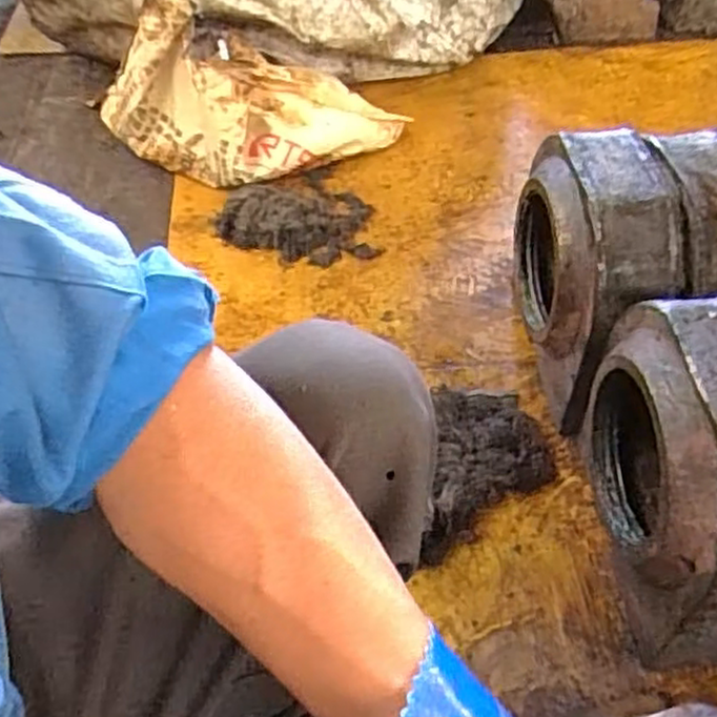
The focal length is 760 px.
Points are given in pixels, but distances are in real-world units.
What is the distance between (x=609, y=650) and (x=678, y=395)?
1.001 feet

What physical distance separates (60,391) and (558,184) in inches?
27.67

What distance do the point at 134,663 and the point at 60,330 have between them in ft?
0.63

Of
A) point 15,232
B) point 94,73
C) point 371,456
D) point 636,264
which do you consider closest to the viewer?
point 15,232

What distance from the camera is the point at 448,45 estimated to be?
1.49 meters

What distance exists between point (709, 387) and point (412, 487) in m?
0.34

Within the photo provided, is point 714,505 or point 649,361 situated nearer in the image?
point 714,505

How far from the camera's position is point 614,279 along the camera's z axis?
2.630 ft

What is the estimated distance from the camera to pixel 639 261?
0.79 metres

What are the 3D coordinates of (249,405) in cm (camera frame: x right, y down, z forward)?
(-4.8, 2.1, 34.2)

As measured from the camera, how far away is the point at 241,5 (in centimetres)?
132.4

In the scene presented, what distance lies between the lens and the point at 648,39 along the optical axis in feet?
5.59

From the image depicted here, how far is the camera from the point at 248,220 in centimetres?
119.9

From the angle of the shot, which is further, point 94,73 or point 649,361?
point 94,73

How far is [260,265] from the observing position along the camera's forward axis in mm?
1181

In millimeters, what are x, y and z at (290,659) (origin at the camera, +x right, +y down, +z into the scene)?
(-28, 124, 318)

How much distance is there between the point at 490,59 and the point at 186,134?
70.7 centimetres

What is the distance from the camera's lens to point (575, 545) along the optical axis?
0.87m

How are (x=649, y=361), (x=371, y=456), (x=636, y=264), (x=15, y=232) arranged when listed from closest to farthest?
1. (x=15, y=232)
2. (x=371, y=456)
3. (x=649, y=361)
4. (x=636, y=264)

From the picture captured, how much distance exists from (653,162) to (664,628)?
0.49 m

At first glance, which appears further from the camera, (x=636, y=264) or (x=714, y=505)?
(x=636, y=264)

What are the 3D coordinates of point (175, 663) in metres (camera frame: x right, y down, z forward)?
(-0.094, 0.157, 0.397)

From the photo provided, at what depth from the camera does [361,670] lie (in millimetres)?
303
